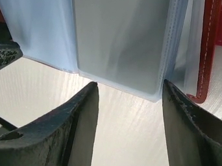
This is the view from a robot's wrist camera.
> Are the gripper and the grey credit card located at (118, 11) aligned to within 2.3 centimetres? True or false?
false
